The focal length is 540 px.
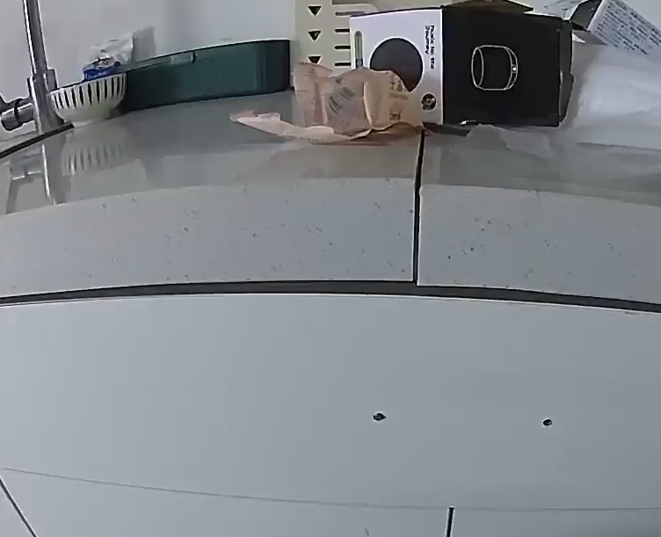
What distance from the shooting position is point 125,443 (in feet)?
1.094

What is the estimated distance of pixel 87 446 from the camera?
34.5 centimetres

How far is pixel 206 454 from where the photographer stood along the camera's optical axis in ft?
1.064

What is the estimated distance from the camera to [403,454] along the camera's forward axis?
0.979 feet

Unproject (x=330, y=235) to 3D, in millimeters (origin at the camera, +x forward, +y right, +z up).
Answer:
(241, 0, 14)

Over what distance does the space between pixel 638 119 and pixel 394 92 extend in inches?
5.93

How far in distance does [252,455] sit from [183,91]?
1.872 ft

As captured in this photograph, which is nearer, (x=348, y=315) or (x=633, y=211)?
(x=633, y=211)

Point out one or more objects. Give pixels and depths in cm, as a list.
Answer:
- black-and-white cardboard product box [469,68]: 32.6 cm
- patterned ceramic bowl [89,97]: 66.2 cm
- curved steel tap [33,32]: 66.3 cm
- white kitchen cabinet run [267,380]: 28.8 cm
- pale speckled stone countertop [248,205]: 24.1 cm
- crumpled tan paper bag [341,99]: 29.6 cm

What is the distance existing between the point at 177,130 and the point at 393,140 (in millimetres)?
218

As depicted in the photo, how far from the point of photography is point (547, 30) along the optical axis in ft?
1.024

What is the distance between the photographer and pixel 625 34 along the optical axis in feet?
1.079

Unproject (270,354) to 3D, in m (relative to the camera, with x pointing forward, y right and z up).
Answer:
(0.279, -0.031, -0.044)

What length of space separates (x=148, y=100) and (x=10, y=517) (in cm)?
56.8

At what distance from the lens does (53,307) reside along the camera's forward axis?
11.27 inches

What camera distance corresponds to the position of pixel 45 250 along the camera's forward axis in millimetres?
268

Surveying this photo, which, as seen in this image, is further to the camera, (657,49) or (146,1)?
(146,1)

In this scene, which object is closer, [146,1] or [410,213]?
[410,213]
